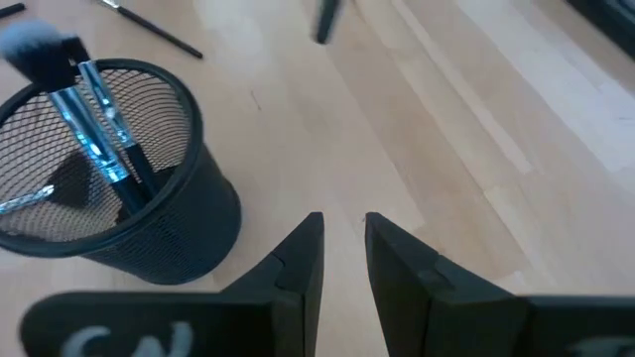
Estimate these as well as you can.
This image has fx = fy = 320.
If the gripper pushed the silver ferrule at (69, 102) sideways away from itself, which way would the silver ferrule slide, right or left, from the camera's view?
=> Left.
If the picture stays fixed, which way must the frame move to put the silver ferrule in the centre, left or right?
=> Left.
